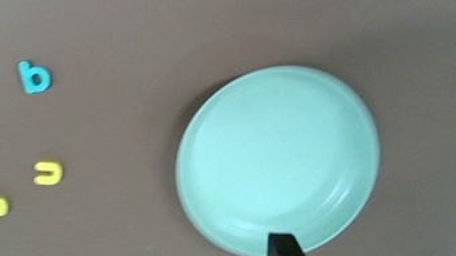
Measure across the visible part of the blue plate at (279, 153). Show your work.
Physical size ≈ 20.6 cm
Opposite edges: (177, 179), (377, 143)
Apparent size = √((377 − 177)² + (179 − 143)²) = 203 px
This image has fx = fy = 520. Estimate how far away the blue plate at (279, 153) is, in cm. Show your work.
Distance from the camera = focal length × physical size / apparent size = 520 × 20.6 / 203 = 52.8 cm
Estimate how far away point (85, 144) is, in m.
0.515
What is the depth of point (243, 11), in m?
0.498
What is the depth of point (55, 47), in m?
0.494
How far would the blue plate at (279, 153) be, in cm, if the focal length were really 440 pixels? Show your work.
Distance from the camera = focal length × physical size / apparent size = 440 × 20.6 / 203 = 44.7 cm
